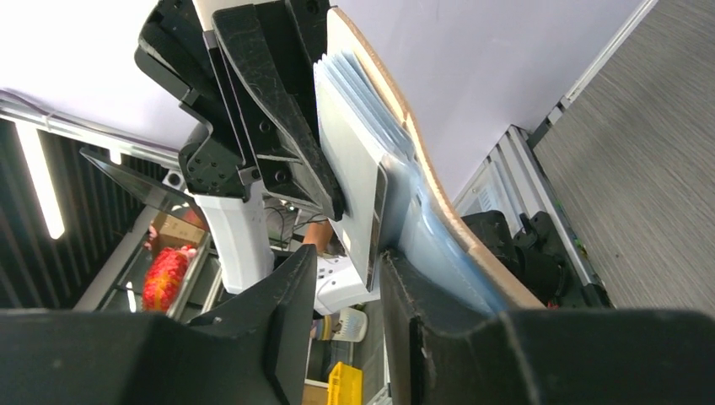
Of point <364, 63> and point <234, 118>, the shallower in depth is point <364, 63>.
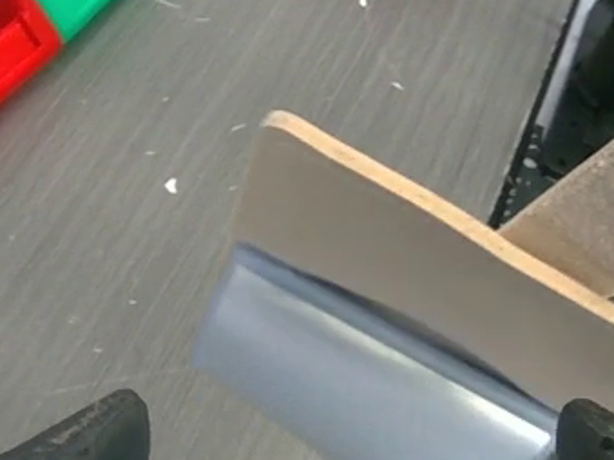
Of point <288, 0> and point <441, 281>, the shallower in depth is point <441, 281>.
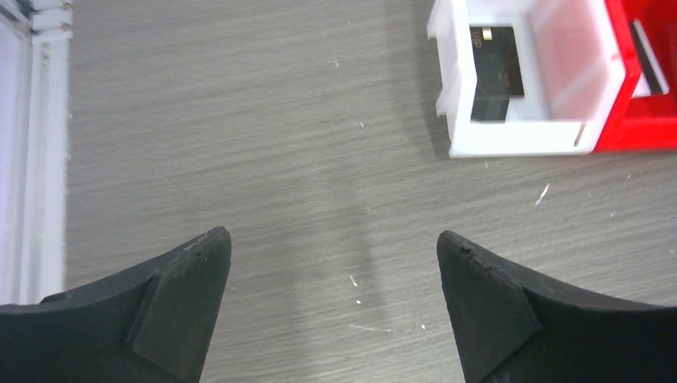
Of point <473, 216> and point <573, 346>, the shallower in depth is point <573, 346>.
